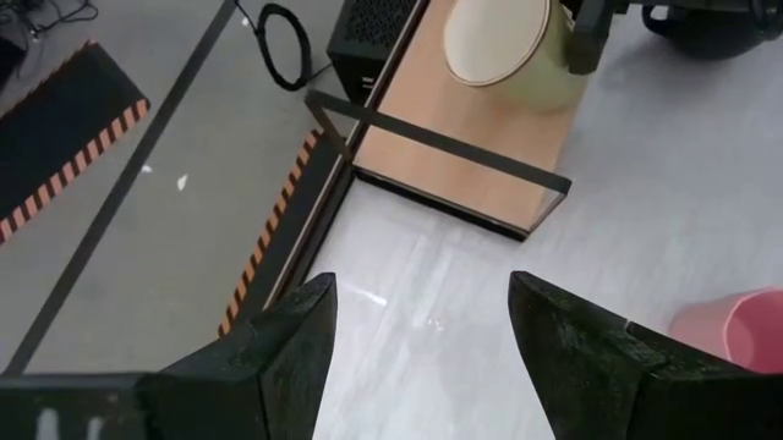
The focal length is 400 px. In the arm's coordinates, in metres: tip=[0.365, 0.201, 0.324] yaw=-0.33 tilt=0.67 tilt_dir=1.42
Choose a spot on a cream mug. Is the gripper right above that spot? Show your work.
Cream mug: pixel (507, 36)
Going straight down, the gripper lands at: (449, 334)
Offset right in the image ≈ 0.057 m
Offset up in the image ≈ 0.218 m
Image right, in the arm's axes = (cos(yaw), sin(yaw)) = (cos(-0.33), sin(-0.33)) = (0.946, -0.324)
Image up, in the arm's axes = (-sin(yaw), cos(yaw)) = (0.324, 0.946)
Move = offset right × image right + offset up × image up = 0.057 × (0.946, -0.324) + 0.218 × (0.324, 0.946) = (0.125, 0.188) m
Target = tip + move = (0.365, 0.201) + (0.125, 0.188) = (0.490, 0.389) m
Length of the move = √(0.125² + 0.188²) = 0.226 m
Lined up (within 0.02 m)? 0.226 ≥ 0.02, so no
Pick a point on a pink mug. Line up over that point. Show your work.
Pink mug: pixel (749, 312)
Going straight down, the gripper lands at: (449, 334)
Offset right in the image ≈ 0.269 m
Offset up in the image ≈ 0.015 m
Image right, in the arm's axes = (cos(yaw), sin(yaw)) = (cos(-0.33), sin(-0.33)) = (0.946, -0.324)
Image up, in the arm's axes = (-sin(yaw), cos(yaw)) = (0.324, 0.946)
Move = offset right × image right + offset up × image up = 0.269 × (0.946, -0.324) + 0.015 × (0.324, 0.946) = (0.259, -0.073) m
Target = tip + move = (0.365, 0.201) + (0.259, -0.073) = (0.624, 0.128) m
Length of the move = √(0.259² + (-0.073)²) = 0.269 m
Already lined up (within 0.02 m)? 0.269 ≥ 0.02, so no
